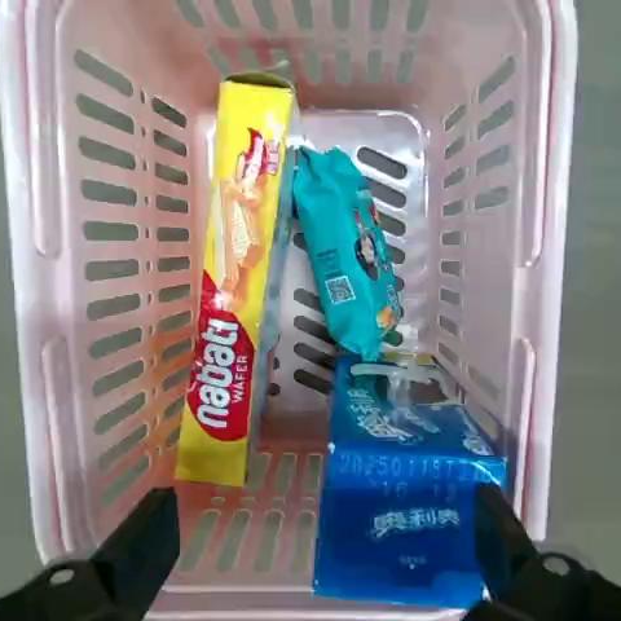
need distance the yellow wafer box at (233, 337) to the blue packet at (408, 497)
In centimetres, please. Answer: about 11.6 centimetres
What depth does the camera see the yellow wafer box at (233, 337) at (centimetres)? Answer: about 23.8 centimetres
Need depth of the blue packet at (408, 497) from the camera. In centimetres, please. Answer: about 16.3 centimetres
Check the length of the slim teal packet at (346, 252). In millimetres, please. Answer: about 123 millimetres
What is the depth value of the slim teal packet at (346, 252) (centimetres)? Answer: about 28.1 centimetres
